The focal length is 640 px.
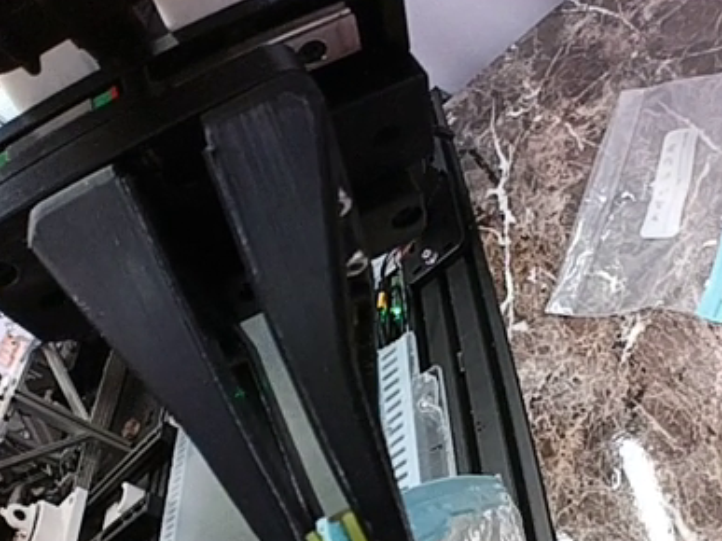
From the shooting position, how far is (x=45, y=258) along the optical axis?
3.71 inches

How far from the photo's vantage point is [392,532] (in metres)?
0.09

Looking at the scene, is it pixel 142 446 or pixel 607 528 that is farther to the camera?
pixel 142 446

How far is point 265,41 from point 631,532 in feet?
0.92

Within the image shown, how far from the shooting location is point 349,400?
0.299ft

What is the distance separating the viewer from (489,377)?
0.42 metres

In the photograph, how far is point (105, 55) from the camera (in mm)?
110

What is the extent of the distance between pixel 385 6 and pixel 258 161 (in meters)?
0.04

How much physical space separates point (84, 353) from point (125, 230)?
4.08m

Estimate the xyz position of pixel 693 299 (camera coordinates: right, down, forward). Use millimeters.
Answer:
(183, 13, 321)

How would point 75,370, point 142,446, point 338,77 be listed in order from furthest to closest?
point 75,370, point 142,446, point 338,77

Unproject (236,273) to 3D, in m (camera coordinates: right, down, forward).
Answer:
(-0.028, 0.000, 0.142)

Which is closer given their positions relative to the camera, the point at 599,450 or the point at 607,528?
the point at 607,528

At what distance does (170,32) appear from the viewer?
11.6cm

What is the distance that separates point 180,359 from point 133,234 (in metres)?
0.02

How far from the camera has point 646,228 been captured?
376mm

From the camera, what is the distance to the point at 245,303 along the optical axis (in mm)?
149

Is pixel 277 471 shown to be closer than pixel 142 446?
Yes

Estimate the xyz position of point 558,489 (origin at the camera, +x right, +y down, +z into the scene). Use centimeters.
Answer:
(10.9, 12.0, 32.5)

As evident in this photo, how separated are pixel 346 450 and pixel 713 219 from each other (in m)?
0.33

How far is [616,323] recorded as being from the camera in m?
0.36

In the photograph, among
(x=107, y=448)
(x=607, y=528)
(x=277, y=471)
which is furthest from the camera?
(x=107, y=448)

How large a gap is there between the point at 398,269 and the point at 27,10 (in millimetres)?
516
